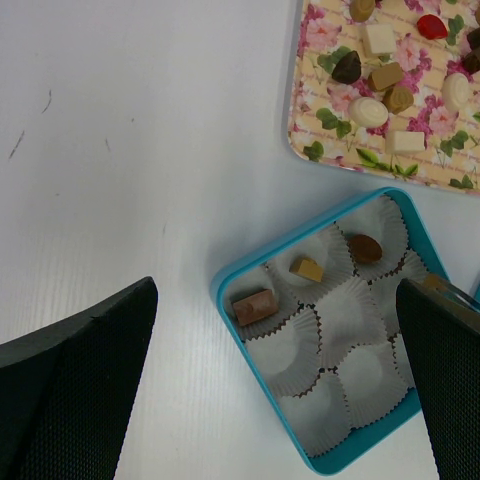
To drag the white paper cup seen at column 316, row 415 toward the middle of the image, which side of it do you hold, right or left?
Left
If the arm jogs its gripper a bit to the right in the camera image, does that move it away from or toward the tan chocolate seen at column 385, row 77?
Toward
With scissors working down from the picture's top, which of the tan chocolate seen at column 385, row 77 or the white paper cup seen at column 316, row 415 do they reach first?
The tan chocolate
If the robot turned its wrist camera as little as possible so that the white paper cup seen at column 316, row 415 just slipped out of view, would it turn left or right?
Left
